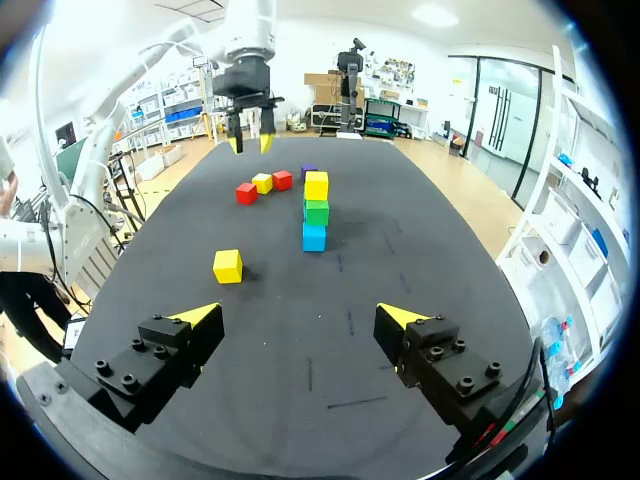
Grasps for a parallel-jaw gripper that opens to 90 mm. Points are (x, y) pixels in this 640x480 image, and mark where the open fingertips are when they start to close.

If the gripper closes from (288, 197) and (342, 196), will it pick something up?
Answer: Yes

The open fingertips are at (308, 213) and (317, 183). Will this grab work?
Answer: Yes

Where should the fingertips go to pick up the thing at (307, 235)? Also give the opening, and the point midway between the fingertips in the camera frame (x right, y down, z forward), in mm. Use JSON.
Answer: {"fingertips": [[295, 201], [337, 199]], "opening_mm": 59, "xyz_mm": [15, -45, 289]}

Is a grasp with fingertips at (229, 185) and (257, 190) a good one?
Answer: No

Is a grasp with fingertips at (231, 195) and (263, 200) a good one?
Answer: Yes

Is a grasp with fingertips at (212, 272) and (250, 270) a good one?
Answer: Yes

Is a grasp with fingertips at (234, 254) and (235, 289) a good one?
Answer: Yes

